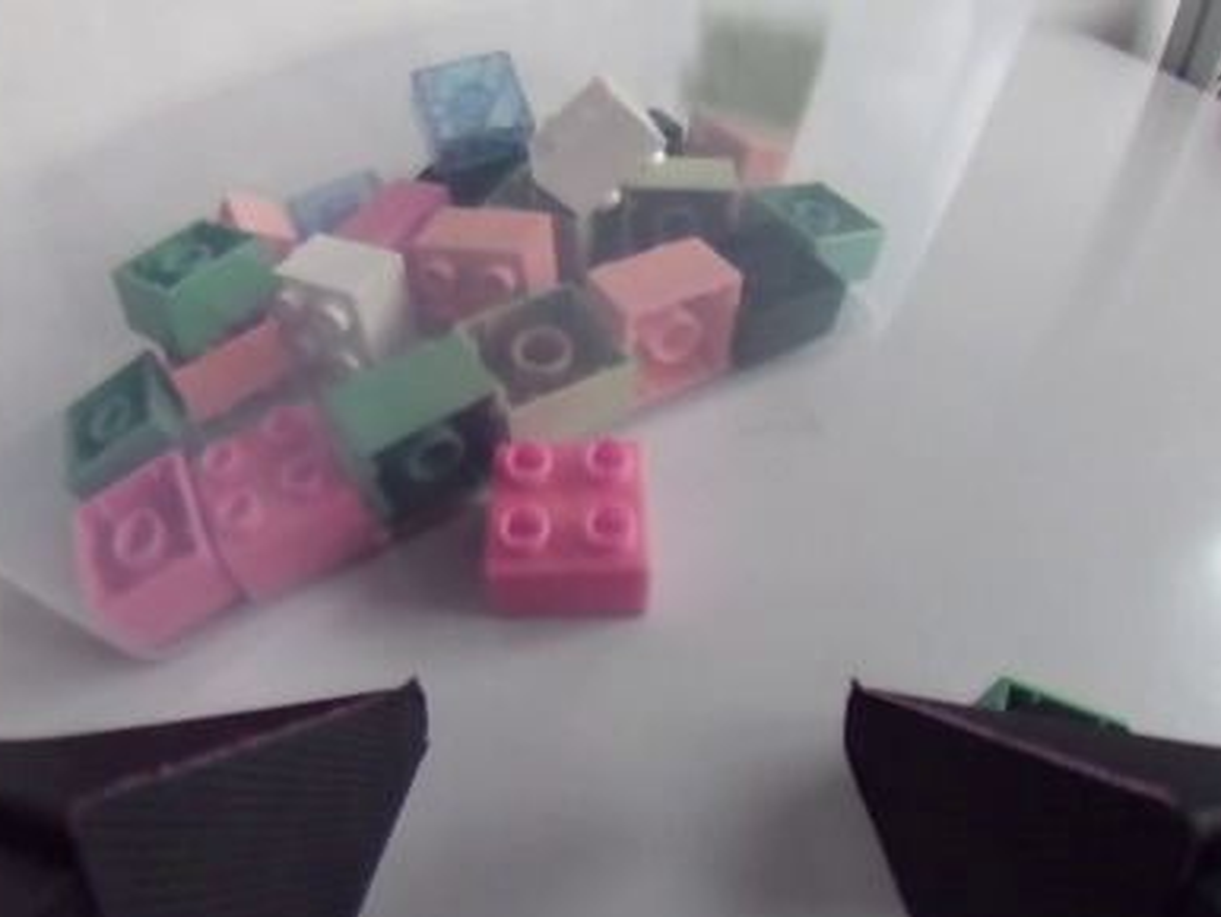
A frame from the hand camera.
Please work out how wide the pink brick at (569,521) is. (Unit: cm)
3.0 cm.

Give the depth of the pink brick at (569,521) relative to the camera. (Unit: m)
0.137 m.

